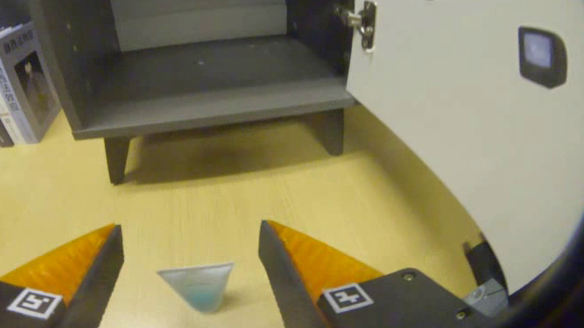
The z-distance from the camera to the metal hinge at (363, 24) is 28.7 centimeters.
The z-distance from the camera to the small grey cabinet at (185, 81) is 36.7 centimeters.
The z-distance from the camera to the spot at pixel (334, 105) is 35.9 centimeters.
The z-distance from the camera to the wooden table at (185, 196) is 38.6 centimeters.
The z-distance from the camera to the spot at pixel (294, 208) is 39.4 centimeters.
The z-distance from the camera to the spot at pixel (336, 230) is 37.2 centimeters.
